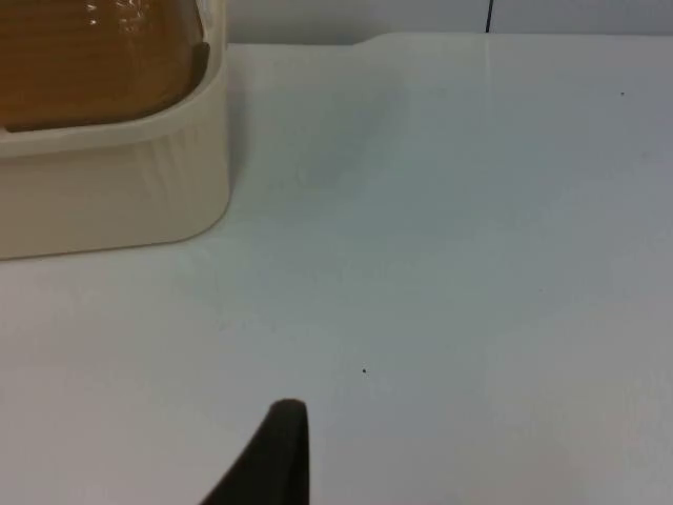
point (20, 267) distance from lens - 19.5 inches
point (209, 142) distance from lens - 18.0 inches
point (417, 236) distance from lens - 20.1 inches
